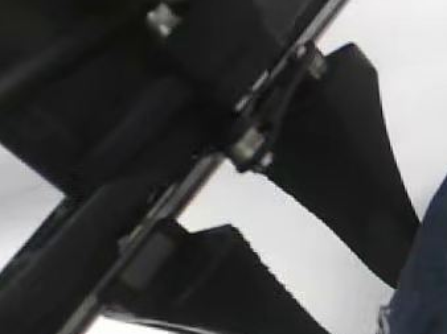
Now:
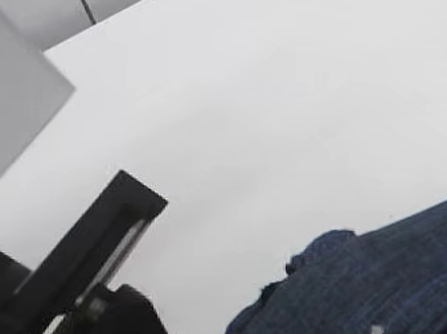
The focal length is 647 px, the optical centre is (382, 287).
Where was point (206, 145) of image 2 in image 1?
[342, 25]
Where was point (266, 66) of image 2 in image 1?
out of view
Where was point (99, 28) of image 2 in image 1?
out of view
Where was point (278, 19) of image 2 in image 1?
out of view
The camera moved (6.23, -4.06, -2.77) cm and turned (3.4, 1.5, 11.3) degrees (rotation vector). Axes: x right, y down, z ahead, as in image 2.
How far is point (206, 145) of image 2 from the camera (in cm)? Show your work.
In image 1: (342, 25)
Lens distortion: small
With the camera's turn undone = (342, 25) rotated by (-3.4, -1.5, -11.3) degrees = (280, 82)
Shift in x = 280 - 206 = 74 px
Pixels from centre = 280 - 382 = -102 px
Depth = (focal length * move right - pixels from centre * move ahead) / shift = (647 * 6.23 - (-102) * (-2.77)) / 74 = (4030.81 - 282.54) / 74 = 3748.27 / 74 = 50.7 cm
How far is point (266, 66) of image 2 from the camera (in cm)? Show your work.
In image 1: out of view, so can't triangulate
Depth by eye: about 55.8 cm
